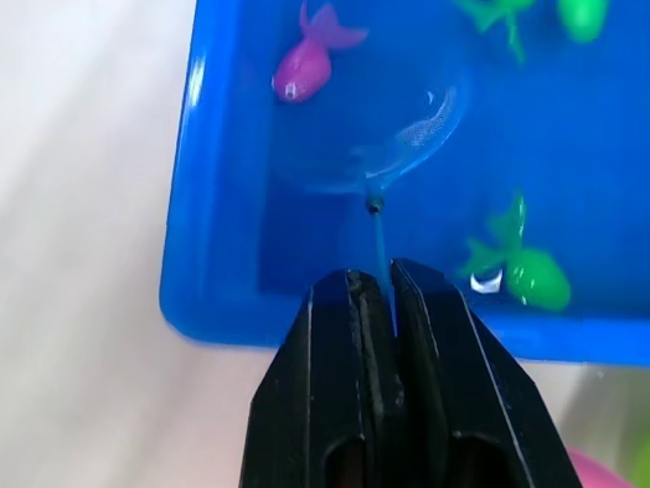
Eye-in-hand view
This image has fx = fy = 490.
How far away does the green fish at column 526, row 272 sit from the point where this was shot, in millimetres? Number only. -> 160
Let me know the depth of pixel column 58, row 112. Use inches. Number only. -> 8
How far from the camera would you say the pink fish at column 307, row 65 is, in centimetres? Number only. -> 17
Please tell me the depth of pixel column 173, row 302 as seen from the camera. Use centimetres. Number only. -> 11
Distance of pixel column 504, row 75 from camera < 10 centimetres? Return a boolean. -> false
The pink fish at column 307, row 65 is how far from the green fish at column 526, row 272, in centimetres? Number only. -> 11
